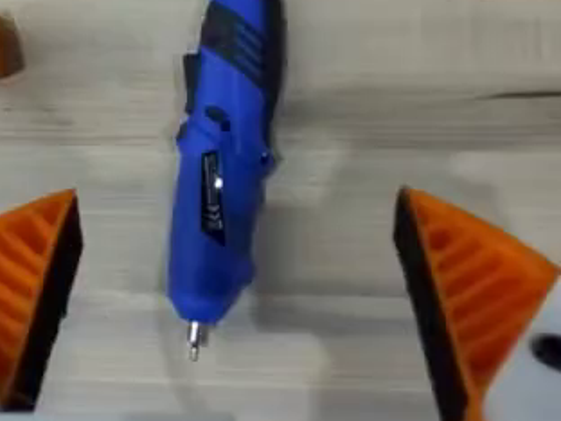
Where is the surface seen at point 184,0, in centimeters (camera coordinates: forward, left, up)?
(38.4, 5.8, 12.6)

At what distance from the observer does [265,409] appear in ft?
1.338

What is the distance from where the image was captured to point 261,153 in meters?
0.360

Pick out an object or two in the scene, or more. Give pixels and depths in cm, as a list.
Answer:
- blue screwdriver [225, 128]: 35.3 cm

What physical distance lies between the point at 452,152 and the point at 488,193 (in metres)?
0.032

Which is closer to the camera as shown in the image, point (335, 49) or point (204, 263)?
point (204, 263)

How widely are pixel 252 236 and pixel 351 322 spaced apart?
0.085 metres

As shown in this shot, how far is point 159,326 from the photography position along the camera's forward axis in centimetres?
40.1

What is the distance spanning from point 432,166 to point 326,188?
0.064 meters

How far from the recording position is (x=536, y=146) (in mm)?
399

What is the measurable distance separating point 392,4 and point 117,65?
0.550 ft

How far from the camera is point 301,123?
1.289 feet

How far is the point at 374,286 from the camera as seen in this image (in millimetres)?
403

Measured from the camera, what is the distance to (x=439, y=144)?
1.302 ft

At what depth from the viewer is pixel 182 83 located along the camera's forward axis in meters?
0.390

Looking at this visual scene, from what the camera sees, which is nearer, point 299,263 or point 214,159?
point 214,159

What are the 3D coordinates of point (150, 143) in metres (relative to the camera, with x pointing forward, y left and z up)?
(0.391, 0.079, 0.041)

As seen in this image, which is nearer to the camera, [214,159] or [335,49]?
[214,159]
